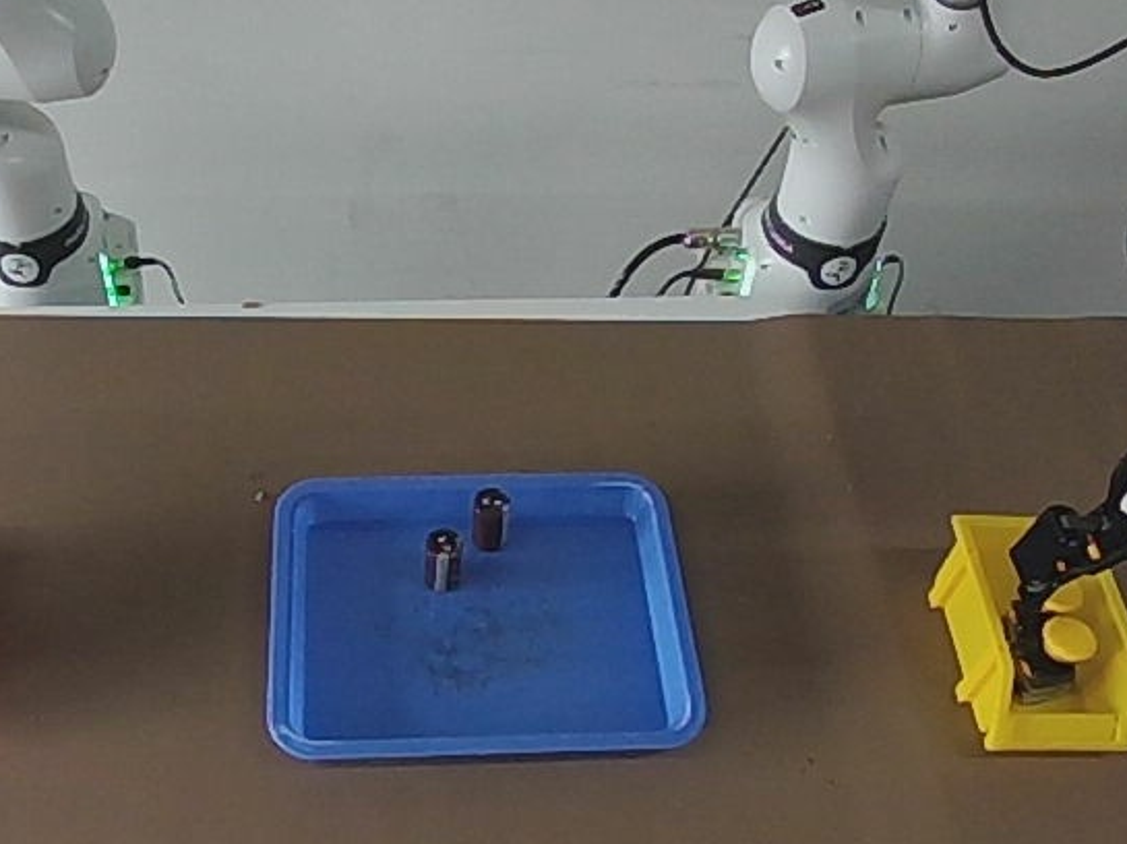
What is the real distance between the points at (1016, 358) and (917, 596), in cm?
32.4
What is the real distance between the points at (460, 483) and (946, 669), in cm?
42.4
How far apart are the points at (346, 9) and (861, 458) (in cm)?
94.0
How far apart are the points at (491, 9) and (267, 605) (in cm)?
101.3
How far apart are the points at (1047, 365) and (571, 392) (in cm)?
46.0
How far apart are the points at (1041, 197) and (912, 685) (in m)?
1.26
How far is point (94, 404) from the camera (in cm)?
117.2
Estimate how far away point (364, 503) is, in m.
1.09
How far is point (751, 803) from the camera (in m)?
0.95
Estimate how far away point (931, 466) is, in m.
1.14
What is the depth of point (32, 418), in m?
1.16
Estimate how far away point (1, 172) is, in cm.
119.9
